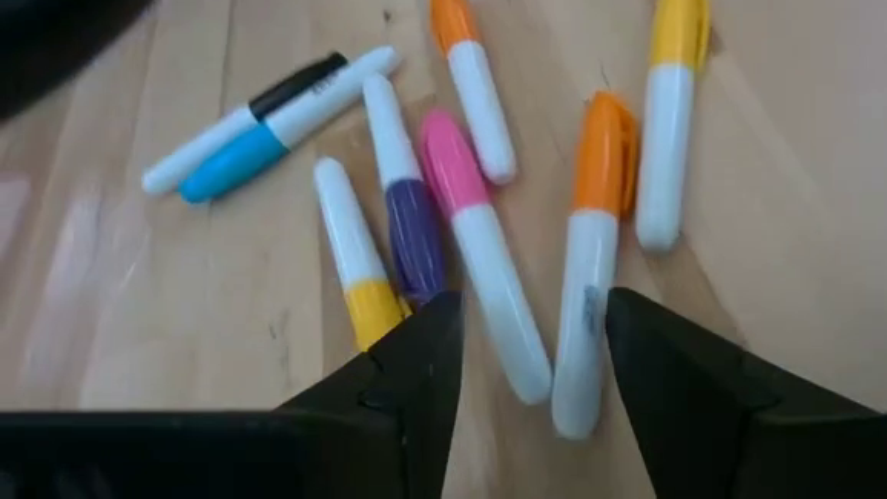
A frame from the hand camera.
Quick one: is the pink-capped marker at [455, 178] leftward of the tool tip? Yes
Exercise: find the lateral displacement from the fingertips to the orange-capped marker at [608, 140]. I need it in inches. Right by 0.8 inches
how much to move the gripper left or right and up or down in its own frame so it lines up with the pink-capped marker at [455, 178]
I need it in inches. Left by 0.8 inches / up by 0.8 inches
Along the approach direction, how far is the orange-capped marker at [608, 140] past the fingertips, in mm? About 33 millimetres
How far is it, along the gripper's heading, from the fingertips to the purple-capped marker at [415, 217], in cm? About 3.2 centimetres
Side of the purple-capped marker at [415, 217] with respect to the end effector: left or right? Left
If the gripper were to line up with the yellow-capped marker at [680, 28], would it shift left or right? Right
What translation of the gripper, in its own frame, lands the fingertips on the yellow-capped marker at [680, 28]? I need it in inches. Right by 1.7 inches / up by 2.4 inches / forward by 2.1 inches
